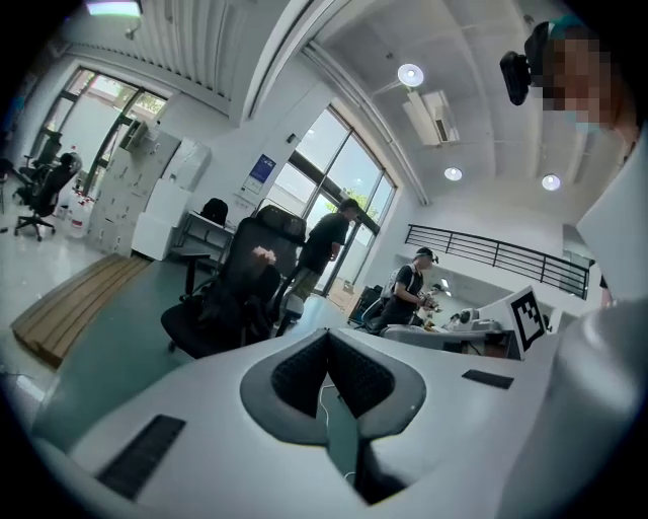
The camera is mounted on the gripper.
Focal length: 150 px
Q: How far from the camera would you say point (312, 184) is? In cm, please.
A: Point (312, 184) sits about 338.4 centimeters away.
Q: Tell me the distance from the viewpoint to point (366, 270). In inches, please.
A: It's 187.5 inches away.
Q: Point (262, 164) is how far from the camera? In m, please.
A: 2.363 meters from the camera.
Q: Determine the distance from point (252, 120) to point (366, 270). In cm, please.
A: Close to 472.6 centimeters.
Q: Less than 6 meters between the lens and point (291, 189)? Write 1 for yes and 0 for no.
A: 1
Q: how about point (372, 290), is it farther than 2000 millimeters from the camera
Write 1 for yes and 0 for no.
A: 1
